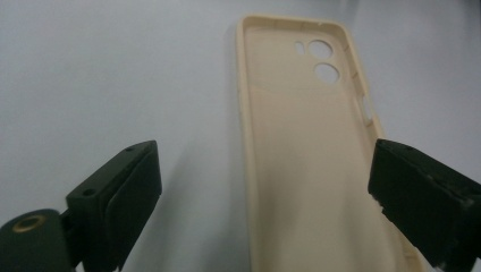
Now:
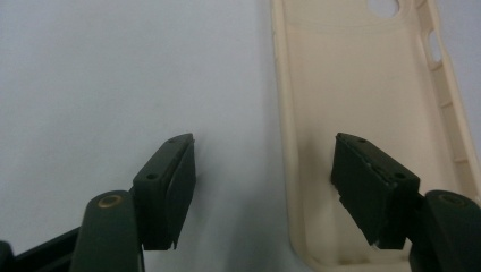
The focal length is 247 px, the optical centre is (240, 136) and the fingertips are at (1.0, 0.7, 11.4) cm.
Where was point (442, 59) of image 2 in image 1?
[372, 117]
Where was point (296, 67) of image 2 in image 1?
[257, 120]
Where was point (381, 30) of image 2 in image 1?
[326, 93]
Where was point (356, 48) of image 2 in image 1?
[307, 106]
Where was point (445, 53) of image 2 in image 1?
[374, 113]
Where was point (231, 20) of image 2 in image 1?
[203, 79]
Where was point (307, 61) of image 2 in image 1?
[267, 116]
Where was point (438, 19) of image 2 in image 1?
[367, 87]
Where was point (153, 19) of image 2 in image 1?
[134, 74]
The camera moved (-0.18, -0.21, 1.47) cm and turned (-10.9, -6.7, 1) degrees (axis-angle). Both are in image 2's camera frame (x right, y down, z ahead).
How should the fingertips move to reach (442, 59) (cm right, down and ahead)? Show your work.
Same point in image 1: (372, 117)
Lens distortion: small
With the camera's turn undone = (372, 117) rotated by (10.9, 6.7, -1) degrees = (417, 62)
Shift in x = 417 - 442 = -25 px
Pixels from centre = 417 - 240 = 177 px
Depth = (focal length × move right - pixels from centre × move ahead) / shift = (247 × (-0.18) - 177 × 1.47) / (-25) = (-44.46 - 260.19) / (-25) = -304.65 / (-25) = 12.2 cm
Right of the camera = (x - centre x) × depth / focal length = (442 - 240) × 12.2 / 247 = 10.0 cm
Down from the camera = (y - centre y) × depth / focal length = (59 - 136) × 12.2 / 247 = -3.8 cm
From the fingertips = (right, down, depth) - fingertips = (10.0, -3.8, 12.2) - (1.0, 0.7, 11.4) = (9.0, -4.5, 0.8) cm
Between the fingers? no
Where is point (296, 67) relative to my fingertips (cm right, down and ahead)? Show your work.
Same point in image 1: (257, 120)
Lens distortion: small
With the camera's turn undone = (257, 120) rotated by (10.9, 6.7, -1) degrees = (287, 70)
Shift in x = 287 - 296 = -9 px, too small to triangulate
Depth by eye ≈ 12.1 cm
Right of the camera = (x - centre x) × depth / focal length = (296 - 240) × 12.1 / 247 = 2.7 cm
Down from the camera = (y - centre y) × depth / focal length = (67 - 136) × 12.1 / 247 = -3.4 cm
From the fingertips = (right, down, depth) - fingertips = (2.7, -3.4, 12.1) - (1.0, 0.7, 11.4) = (1.7, -4.1, 0.7) cm
Between the fingers? no
